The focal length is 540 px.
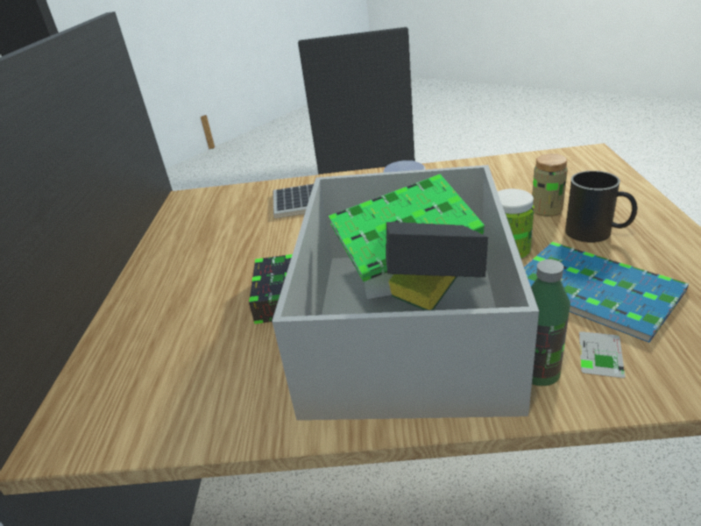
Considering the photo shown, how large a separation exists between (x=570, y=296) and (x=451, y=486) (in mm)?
692

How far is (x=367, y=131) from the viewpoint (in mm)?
2634

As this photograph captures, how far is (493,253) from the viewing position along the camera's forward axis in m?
0.85

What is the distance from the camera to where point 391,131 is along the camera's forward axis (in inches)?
103.79

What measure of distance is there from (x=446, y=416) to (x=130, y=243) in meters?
0.78

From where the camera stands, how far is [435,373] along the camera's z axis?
65.3cm

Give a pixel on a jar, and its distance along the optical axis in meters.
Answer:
(549, 184), 1.046 meters

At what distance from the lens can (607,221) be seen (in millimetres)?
971

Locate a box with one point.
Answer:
(435, 250)

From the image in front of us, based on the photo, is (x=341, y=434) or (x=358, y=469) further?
(x=358, y=469)

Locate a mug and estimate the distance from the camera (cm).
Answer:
(595,206), 95.2 cm

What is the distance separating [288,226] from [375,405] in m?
0.58

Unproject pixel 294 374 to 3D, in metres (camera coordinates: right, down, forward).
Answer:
(-0.069, 0.139, 0.672)

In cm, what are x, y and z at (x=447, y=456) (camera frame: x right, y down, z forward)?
(12.2, 24.3, 67.7)

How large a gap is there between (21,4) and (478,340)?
2.21 metres

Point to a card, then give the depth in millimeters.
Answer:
(601, 354), 755 millimeters

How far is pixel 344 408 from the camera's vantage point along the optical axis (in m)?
0.70

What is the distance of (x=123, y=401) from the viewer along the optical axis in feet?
2.57

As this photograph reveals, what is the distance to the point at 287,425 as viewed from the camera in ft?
2.34

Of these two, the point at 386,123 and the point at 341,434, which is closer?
the point at 341,434
